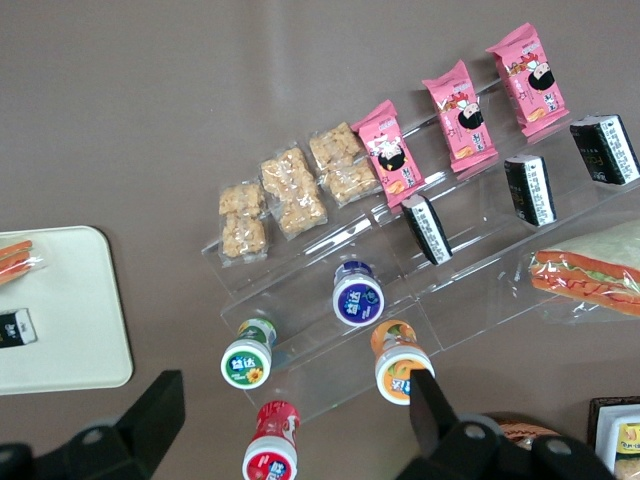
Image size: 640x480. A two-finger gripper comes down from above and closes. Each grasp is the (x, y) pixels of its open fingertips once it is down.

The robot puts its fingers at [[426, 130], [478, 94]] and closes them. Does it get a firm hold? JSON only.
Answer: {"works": true}

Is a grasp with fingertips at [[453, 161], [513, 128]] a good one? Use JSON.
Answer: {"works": false, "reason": "finger_hits_object"}

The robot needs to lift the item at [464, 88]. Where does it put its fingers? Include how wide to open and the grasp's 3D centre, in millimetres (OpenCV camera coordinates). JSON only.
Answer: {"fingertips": [[425, 138], [485, 106]], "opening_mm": 85, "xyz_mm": [170, -153, 498]}

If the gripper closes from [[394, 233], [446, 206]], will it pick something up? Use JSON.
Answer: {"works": true}

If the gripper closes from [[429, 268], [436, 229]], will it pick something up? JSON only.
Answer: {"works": false, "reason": "finger_hits_object"}

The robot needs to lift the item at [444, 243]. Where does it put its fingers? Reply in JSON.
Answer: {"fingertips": [[404, 237], [444, 219]]}

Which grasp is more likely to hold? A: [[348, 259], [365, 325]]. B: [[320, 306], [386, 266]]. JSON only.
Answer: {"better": "B", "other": "blocked"}

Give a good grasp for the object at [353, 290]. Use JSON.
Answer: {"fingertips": [[327, 313], [389, 276]]}

